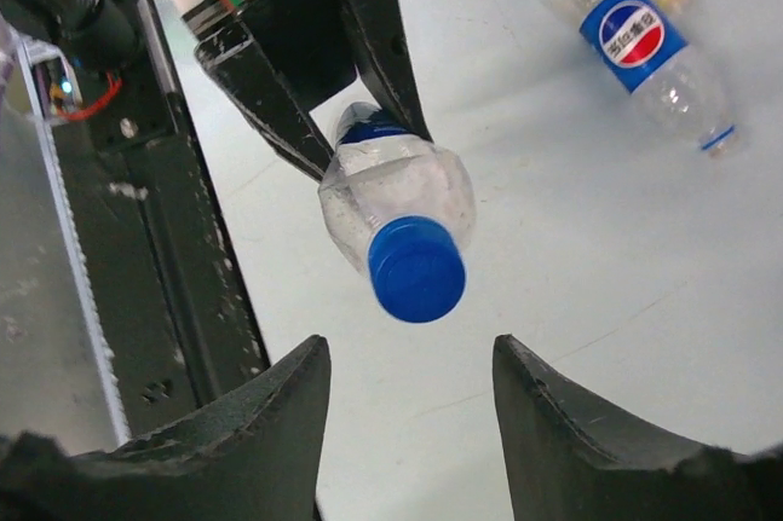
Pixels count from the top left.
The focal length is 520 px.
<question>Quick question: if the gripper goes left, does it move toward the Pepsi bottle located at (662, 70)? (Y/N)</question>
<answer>N</answer>
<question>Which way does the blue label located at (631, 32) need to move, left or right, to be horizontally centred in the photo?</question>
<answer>left</answer>
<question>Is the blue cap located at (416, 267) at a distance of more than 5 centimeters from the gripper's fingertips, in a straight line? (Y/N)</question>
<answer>N</answer>
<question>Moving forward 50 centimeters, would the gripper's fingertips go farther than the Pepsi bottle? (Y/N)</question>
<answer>Y</answer>
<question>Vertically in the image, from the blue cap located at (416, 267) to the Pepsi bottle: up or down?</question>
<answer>up</answer>
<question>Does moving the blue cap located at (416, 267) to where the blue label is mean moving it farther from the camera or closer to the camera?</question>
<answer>farther</answer>
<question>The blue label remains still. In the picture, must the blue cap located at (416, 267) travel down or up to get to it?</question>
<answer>up</answer>
